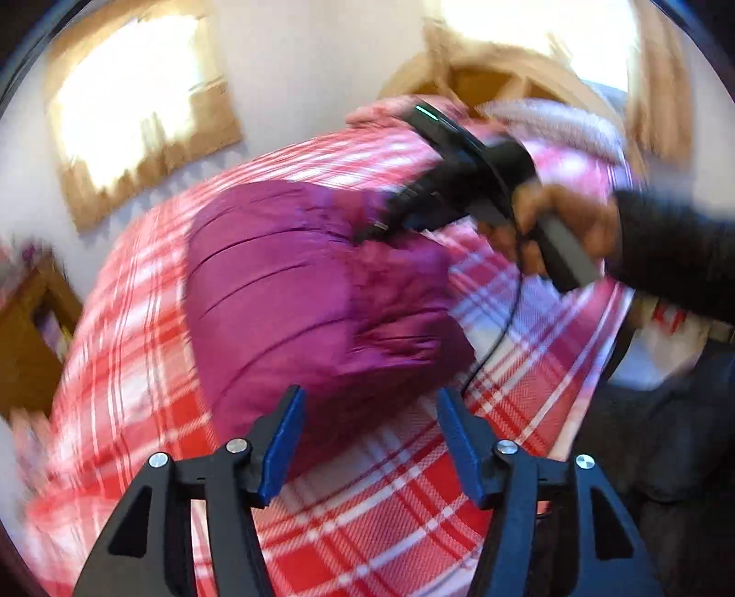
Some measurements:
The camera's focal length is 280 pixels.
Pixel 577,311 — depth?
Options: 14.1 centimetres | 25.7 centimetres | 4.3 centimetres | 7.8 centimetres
25.7 centimetres

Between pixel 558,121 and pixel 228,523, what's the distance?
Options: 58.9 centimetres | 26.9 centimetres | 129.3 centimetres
129.3 centimetres

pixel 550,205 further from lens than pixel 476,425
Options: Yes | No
Yes

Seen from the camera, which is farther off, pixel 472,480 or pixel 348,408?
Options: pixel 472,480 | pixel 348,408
pixel 348,408

